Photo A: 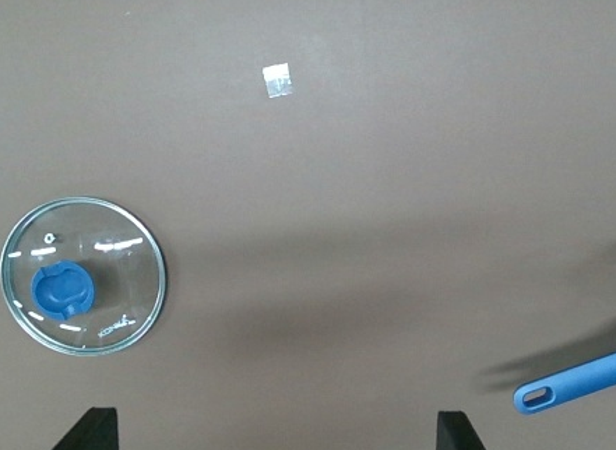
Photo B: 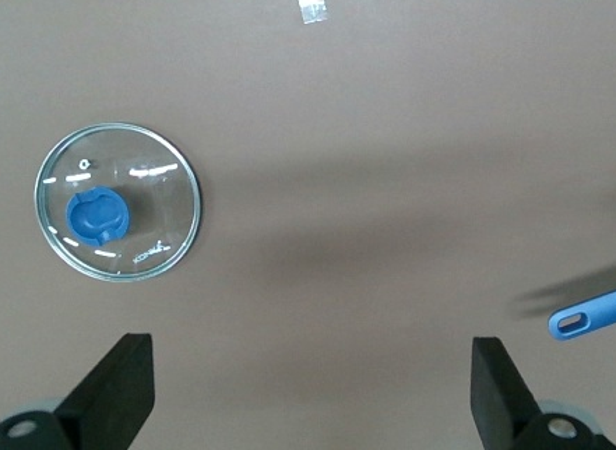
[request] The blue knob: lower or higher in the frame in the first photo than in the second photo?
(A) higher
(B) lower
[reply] (B)
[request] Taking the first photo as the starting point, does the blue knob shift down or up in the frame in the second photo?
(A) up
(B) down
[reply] (A)
